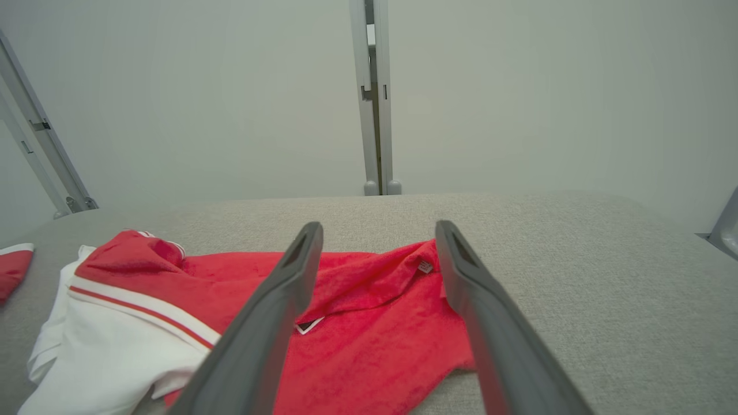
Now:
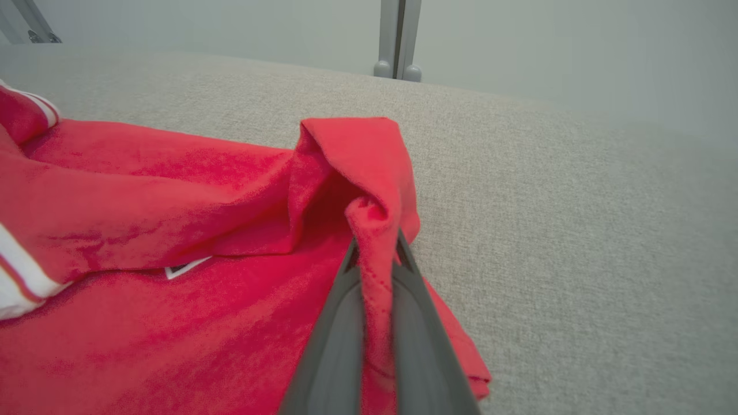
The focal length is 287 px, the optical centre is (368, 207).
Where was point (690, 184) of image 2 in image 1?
[599, 224]
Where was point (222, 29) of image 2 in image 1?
[241, 177]
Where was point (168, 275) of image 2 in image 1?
[301, 332]
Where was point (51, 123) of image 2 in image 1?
[182, 260]
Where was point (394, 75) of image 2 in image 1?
[380, 189]
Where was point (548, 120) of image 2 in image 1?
[499, 203]
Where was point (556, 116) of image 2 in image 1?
[503, 200]
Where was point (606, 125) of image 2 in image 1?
[537, 199]
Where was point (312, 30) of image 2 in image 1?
[313, 169]
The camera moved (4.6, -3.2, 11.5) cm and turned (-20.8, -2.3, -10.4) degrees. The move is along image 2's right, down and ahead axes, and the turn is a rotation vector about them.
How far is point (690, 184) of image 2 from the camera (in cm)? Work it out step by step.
In image 1: (599, 224)
Lens distortion: too large to triangulate
Estimated depth ≈ 21.8 cm
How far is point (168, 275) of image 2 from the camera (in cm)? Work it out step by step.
In image 1: (301, 332)
Lens distortion: small
Corrected for the turn = (301, 332) rotated by (20.8, 2.3, 10.4) degrees = (307, 209)
Disparity in x = 307 - 168 = 139 px
Pixels from centre = 307 - 368 = -61 px
Depth = (focal length * move right - pixels from centre * move ahead) / disparity = (287 * 4.6 - (-61) * 11.5) / 139 = (1320.2 - (-701.5)) / 139 = 2021.7 / 139 = 14.5 cm
